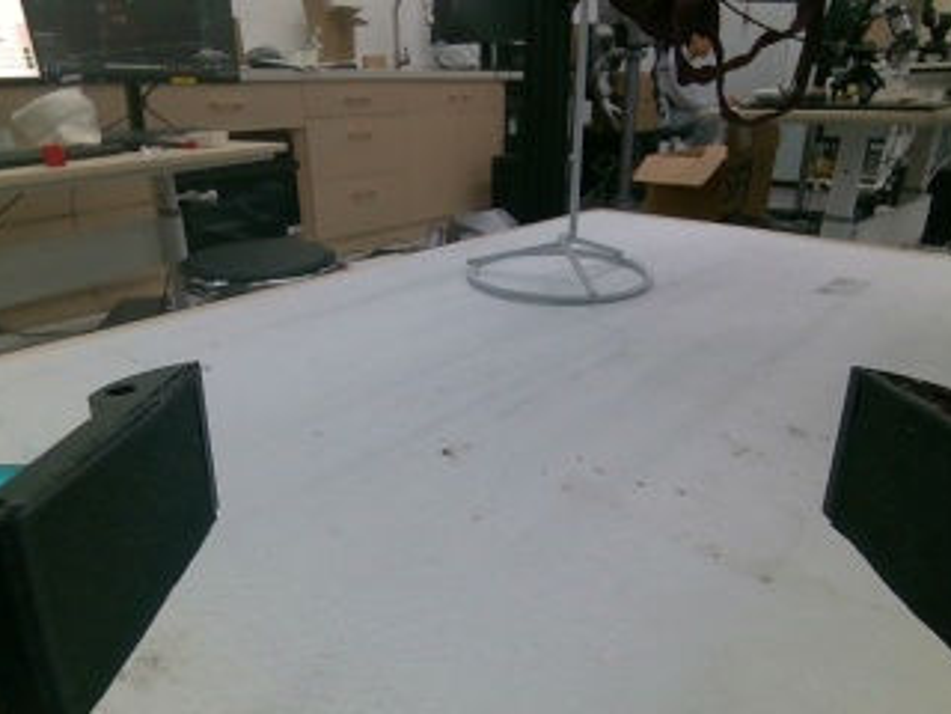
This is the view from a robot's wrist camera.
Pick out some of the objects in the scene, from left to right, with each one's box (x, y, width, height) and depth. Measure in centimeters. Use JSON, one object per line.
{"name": "computer monitor", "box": [24, 0, 214, 83], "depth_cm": 158.3}
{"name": "wooden drawer cabinet", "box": [149, 83, 154, 48], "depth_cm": 252.1}
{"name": "black round stool", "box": [181, 238, 155, 62], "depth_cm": 125.7}
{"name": "wooden drawer cabinet", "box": [303, 80, 104, 36], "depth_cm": 276.5}
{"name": "wooden drawer cabinet", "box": [306, 116, 101, 65], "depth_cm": 296.0}
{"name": "wooden drawer cabinet", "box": [315, 173, 92, 68], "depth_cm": 300.0}
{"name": "gray metal ring stand", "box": [467, 0, 187, 306], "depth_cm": 47.0}
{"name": "cardboard box", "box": [633, 146, 95, 74], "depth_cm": 219.3}
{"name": "cardboard box", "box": [725, 122, 54, 98], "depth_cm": 226.1}

